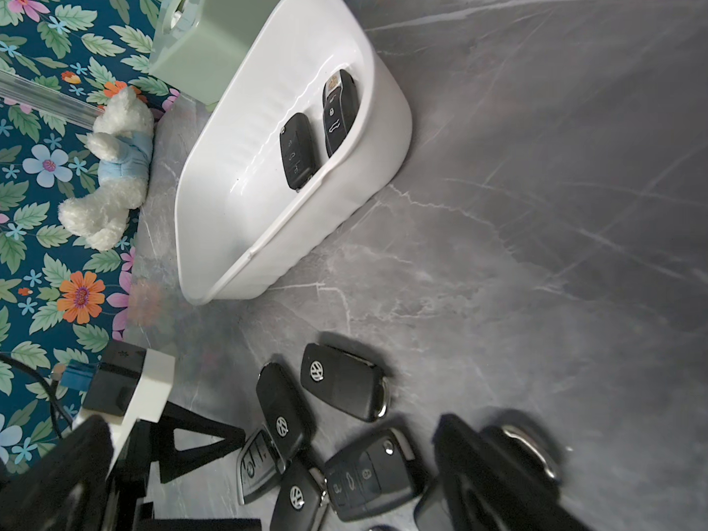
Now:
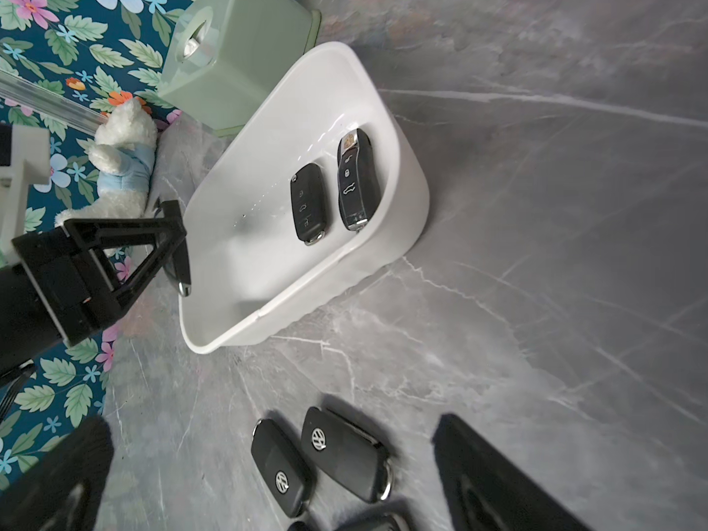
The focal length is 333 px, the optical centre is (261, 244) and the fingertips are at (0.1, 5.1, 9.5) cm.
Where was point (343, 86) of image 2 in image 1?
[323, 26]
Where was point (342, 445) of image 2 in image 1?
[339, 372]
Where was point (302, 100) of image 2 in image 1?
[285, 48]
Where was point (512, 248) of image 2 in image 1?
[493, 153]
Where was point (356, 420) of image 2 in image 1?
[352, 350]
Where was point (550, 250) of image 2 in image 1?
[531, 146]
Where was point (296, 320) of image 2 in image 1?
[291, 266]
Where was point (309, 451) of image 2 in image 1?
[308, 385]
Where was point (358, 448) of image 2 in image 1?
[354, 372]
